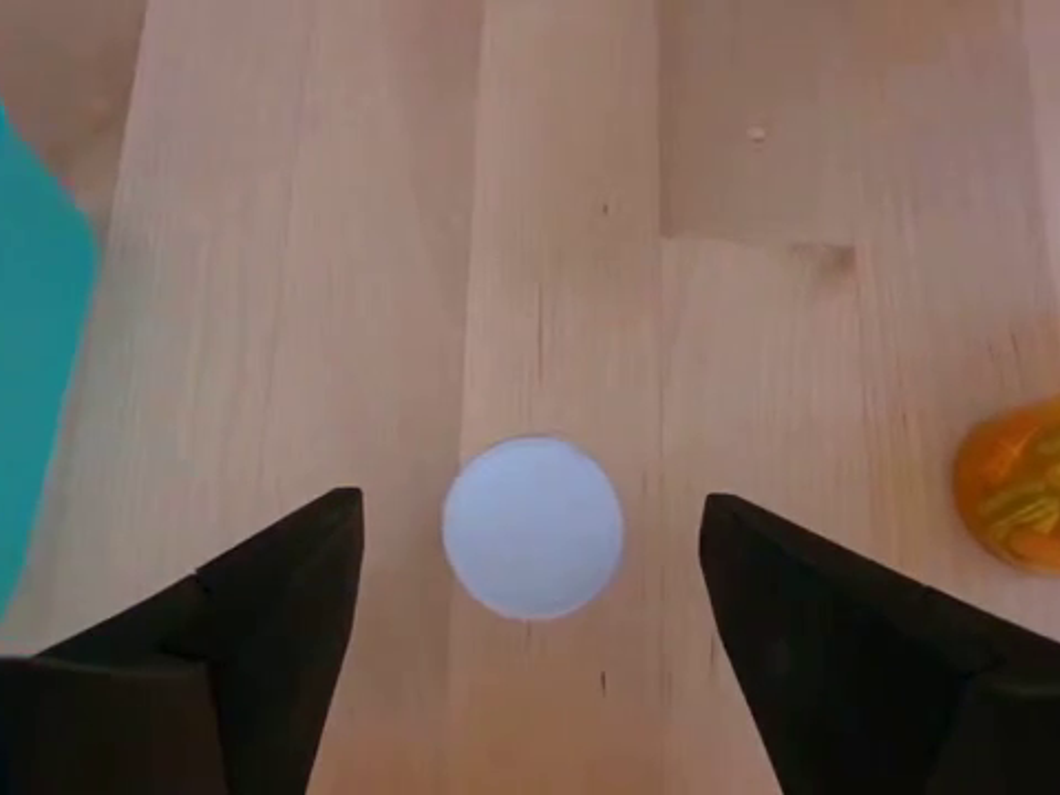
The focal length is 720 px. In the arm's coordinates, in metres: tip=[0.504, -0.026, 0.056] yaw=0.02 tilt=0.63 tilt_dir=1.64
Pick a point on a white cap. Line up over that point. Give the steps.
White cap: at (535, 526)
Spot straight below the gripper: (536, 529)
Offset right in the image ≈ 0.000 m
Offset up in the image ≈ 0.000 m
Image right, in the arm's axes = (cos(yaw), sin(yaw)) = (cos(0.02), sin(0.02)) = (1.000, 0.020)
Image up, in the arm's axes = (-sin(yaw), cos(yaw)) = (-0.020, 1.000)
Move = offset right × image right + offset up × image up = 0.000 × (1.000, 0.020) + 0.000 × (-0.020, 1.000) = (0.000, 0.000) m
Goal = tip + move = (0.504, -0.026) + (0.000, 0.000) = (0.504, -0.026) m
Distance to move = √(0.000² + 0.000²) = 0.000 m
Lined up before moving (within 0.02 m)? 0.000 < 0.02, so yes
